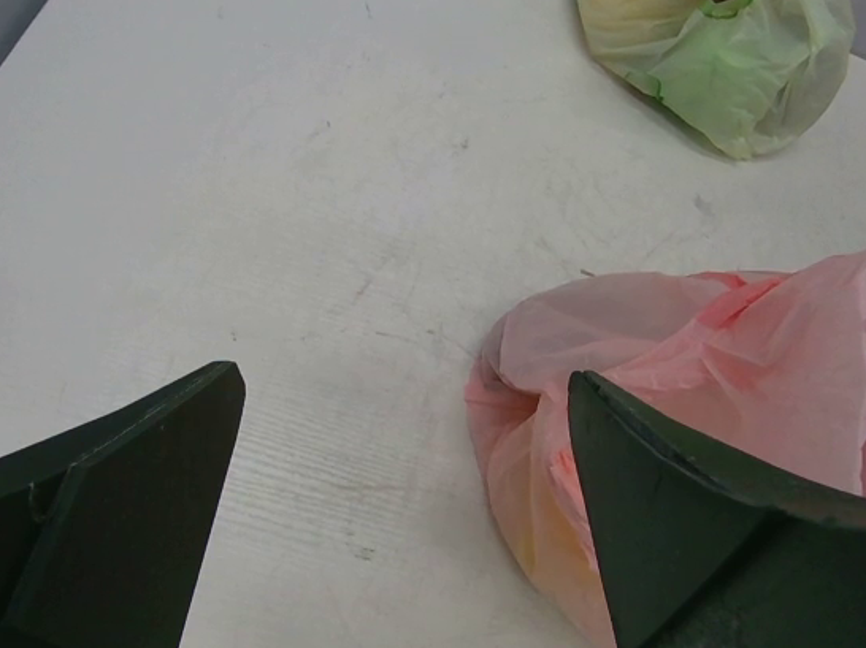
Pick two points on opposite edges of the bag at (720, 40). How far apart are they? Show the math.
True size ≈ 19.0 cm
Edges: (587, 40), (852, 40)
Size in the image = 852 − 587 = 265 px
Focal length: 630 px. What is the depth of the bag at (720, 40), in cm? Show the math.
Distance from the camera = focal length × true size / size in the image = 630 × 19.0 / 265 = 45.2 cm
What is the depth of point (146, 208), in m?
0.36
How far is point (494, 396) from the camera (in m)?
0.36
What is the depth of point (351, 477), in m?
0.33
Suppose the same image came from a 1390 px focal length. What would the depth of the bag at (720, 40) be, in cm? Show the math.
Distance from the camera = focal length × true size / size in the image = 1390 × 19.0 / 265 = 99.7 cm
